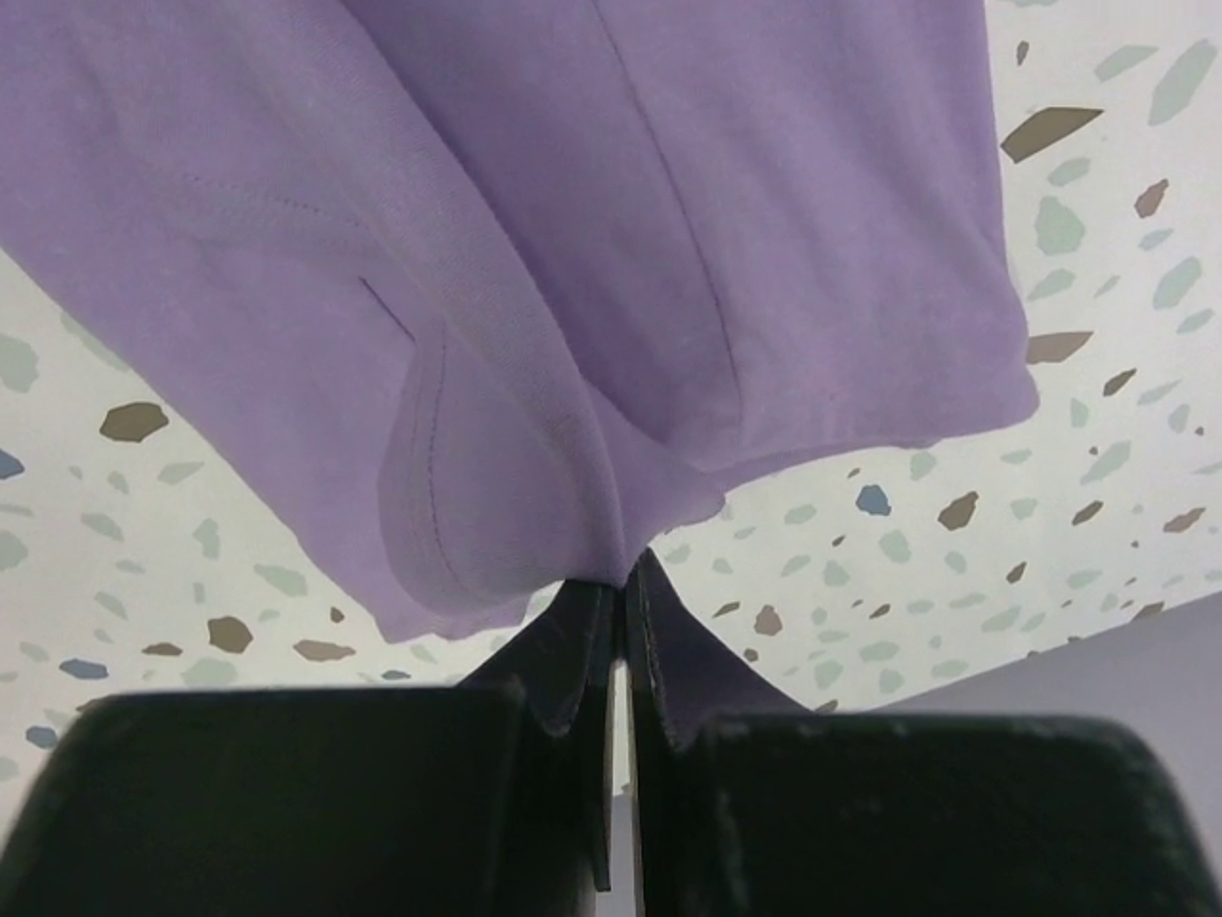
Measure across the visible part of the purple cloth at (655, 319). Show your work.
Actual span ≈ 25.2 cm
Edges: (79, 319), (1022, 319)
Span in pixels = 1022 - 79 = 943 px
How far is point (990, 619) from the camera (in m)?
0.343
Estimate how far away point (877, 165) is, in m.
0.195
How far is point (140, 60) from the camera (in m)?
0.158
